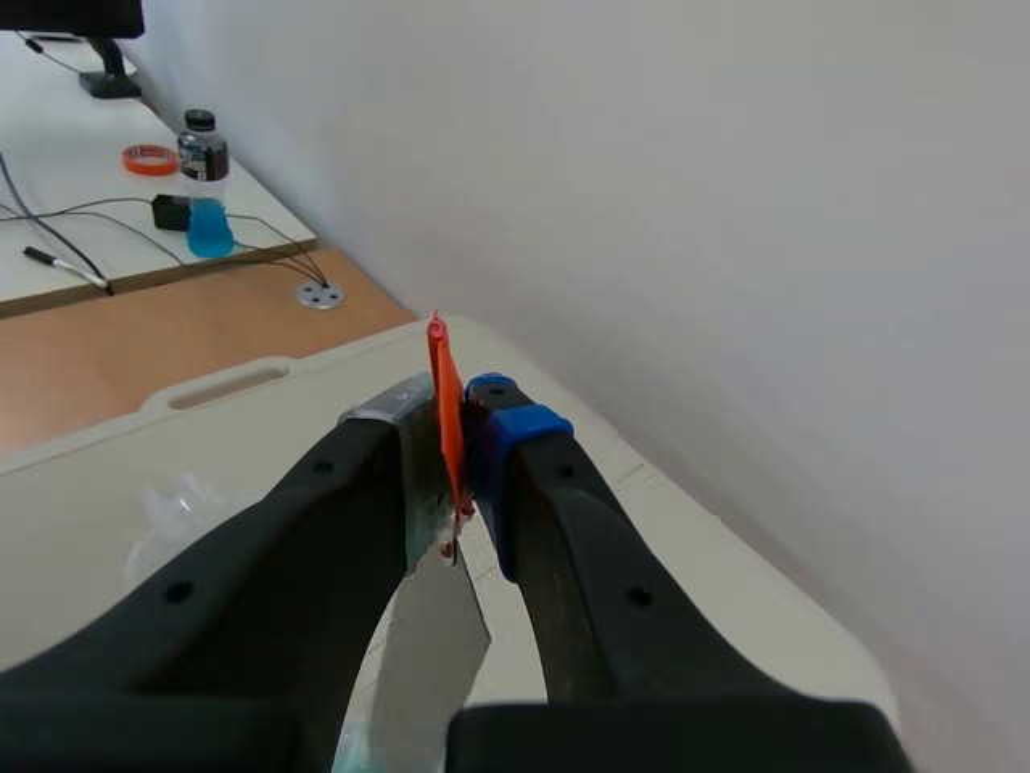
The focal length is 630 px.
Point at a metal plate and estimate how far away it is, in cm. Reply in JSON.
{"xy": [316, 297], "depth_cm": 101.9}
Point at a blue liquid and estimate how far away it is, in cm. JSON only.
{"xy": [210, 237], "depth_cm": 100.7}
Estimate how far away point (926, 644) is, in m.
0.62
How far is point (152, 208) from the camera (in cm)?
106.2
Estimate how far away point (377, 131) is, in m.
0.94
